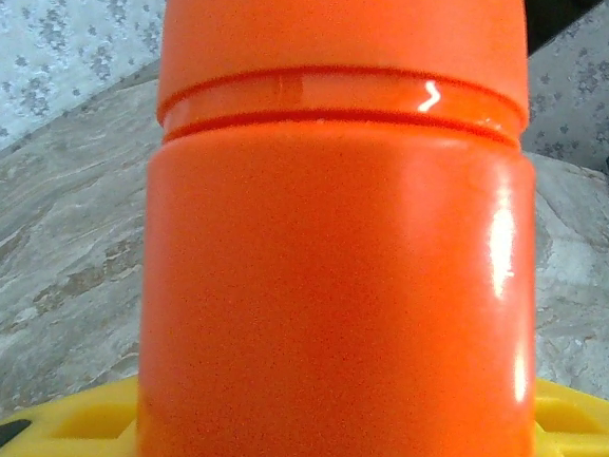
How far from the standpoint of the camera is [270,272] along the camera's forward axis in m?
0.045

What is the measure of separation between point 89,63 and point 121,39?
7.2cm

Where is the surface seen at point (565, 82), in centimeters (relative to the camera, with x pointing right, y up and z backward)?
(37.0, 20.7, -56.6)

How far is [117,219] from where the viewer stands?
44.2cm

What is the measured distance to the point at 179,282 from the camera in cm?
4.9

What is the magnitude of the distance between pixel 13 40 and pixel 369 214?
1.976 ft

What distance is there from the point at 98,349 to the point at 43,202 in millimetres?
205

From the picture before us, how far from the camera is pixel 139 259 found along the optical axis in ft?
1.333

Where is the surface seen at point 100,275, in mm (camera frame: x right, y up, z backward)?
(-188, -44, -389)

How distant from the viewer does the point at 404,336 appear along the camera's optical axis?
1.71 inches

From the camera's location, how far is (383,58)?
0.044 meters

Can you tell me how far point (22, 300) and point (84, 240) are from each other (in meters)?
0.078

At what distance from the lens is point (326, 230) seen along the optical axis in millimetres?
43

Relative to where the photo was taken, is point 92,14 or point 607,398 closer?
point 607,398

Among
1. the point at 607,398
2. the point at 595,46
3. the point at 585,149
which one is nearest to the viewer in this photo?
the point at 607,398

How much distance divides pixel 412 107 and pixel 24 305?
41.3 centimetres

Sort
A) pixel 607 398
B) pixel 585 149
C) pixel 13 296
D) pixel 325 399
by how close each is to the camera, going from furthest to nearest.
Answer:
pixel 585 149 > pixel 13 296 > pixel 607 398 > pixel 325 399

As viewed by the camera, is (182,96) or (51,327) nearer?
(182,96)

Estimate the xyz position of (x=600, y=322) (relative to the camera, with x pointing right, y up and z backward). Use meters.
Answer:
(0.285, -0.091, -0.384)

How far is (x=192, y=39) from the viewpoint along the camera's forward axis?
0.051 metres

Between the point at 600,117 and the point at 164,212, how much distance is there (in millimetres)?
706

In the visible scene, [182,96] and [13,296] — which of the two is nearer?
[182,96]

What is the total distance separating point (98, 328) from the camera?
13.84 inches
